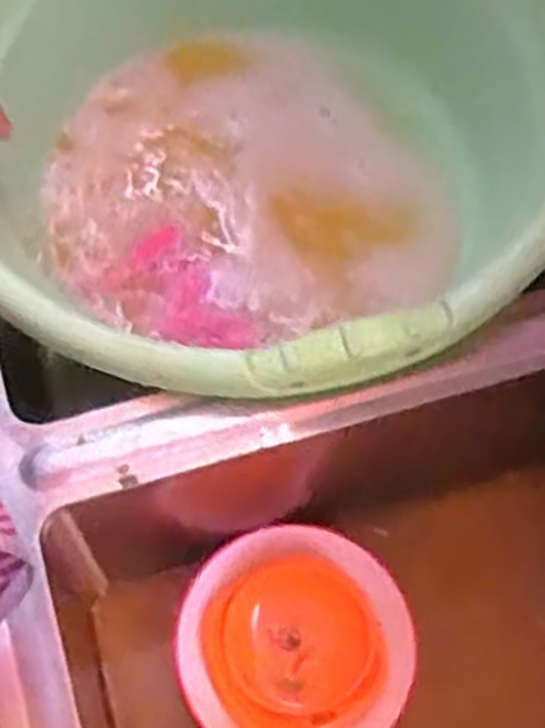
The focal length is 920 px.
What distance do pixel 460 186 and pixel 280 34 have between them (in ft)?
0.690

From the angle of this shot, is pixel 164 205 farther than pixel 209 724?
Yes

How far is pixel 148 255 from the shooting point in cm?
72.5

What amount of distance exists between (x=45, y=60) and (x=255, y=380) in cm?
45.0

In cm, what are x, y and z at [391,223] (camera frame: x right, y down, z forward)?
(9.7, -11.3, 75.6)

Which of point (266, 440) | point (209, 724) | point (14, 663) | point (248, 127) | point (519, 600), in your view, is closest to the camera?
point (14, 663)

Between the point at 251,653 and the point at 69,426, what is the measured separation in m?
0.240

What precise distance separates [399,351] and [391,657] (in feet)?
0.853

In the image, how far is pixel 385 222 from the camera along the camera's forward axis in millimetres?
758

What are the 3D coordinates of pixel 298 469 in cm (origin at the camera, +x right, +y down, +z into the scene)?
(1.9, 7.9, 69.1)

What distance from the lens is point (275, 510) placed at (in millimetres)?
693

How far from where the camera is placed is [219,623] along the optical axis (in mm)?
662

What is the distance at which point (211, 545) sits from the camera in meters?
0.684

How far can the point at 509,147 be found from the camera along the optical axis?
28.35 inches

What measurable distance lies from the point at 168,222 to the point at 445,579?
356 mm

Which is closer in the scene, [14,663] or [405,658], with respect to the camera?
[14,663]

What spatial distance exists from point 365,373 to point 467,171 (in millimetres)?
308

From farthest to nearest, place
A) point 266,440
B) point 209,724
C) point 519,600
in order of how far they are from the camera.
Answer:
point 519,600 > point 209,724 > point 266,440

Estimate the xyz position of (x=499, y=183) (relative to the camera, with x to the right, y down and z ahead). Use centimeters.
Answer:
(17.9, -14.1, 73.5)

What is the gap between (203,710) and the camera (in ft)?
2.103

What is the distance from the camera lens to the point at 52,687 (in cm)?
47.2

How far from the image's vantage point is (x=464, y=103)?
29.57 inches

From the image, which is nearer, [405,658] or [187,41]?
[405,658]
